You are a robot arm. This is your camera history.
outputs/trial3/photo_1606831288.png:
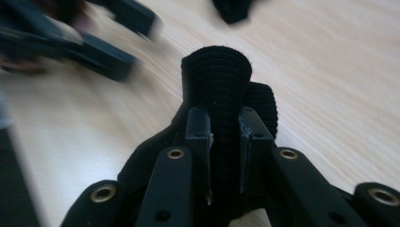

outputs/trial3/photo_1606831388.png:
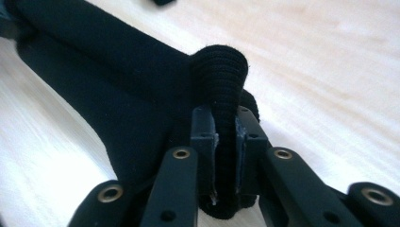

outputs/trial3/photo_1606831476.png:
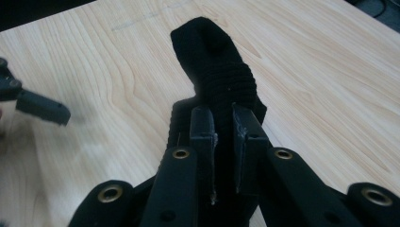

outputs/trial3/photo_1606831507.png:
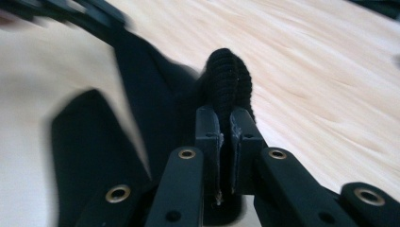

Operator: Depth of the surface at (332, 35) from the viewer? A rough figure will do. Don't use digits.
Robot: Thirty-two centimetres.
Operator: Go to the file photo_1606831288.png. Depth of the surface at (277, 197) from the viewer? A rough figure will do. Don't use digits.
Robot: Six centimetres.
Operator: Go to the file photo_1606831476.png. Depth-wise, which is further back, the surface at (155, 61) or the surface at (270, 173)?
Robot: The surface at (155, 61).
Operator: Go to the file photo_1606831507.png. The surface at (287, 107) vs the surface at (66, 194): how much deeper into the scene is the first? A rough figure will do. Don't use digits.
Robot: Six centimetres.
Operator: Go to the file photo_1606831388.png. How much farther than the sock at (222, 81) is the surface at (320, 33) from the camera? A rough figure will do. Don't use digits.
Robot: Fourteen centimetres.
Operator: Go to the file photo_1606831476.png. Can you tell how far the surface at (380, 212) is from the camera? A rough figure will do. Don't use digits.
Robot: Five centimetres.
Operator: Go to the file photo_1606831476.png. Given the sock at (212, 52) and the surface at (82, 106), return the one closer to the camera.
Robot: The sock at (212, 52).
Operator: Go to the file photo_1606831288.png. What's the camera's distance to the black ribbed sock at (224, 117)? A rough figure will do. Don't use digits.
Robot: Nine centimetres.
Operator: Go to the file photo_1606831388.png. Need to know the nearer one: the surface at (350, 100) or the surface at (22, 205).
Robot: The surface at (22, 205).
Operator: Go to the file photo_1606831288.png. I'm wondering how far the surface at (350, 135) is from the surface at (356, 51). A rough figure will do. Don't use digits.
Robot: Ten centimetres.
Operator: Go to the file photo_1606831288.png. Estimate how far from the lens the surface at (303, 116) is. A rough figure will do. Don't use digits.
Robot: Seventeen centimetres.
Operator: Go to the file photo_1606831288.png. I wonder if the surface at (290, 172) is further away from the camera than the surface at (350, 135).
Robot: No.
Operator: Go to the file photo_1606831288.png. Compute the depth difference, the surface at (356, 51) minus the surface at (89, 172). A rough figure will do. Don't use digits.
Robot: Six centimetres.
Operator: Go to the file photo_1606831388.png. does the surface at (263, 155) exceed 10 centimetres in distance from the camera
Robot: No.
